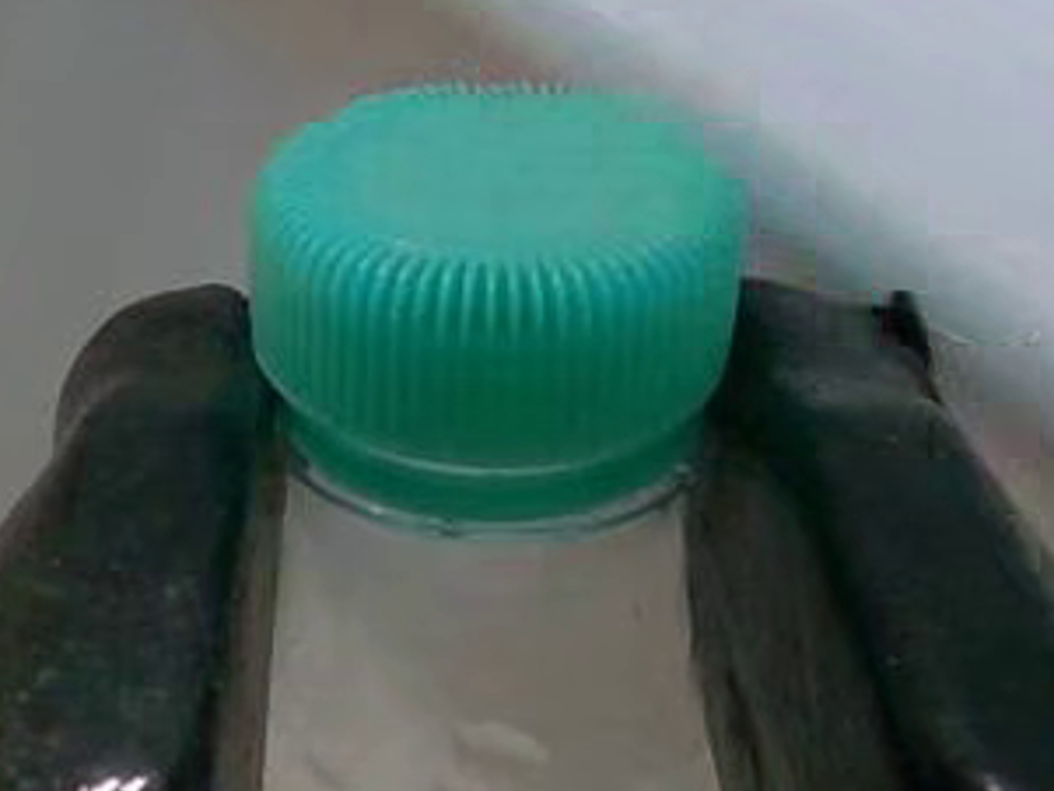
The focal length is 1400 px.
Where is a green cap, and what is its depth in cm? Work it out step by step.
Location: (491, 285)
Edges: (253, 304), (737, 304)
Size in the image = 737 - 253 = 484 px
Physical size: about 2.8 cm
Depth = focal length * physical size / size in the image = 1400 * 2.8 / 484 = 8.1 cm
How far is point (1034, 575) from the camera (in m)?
0.066
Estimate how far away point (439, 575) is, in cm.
8.6
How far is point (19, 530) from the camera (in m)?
0.069
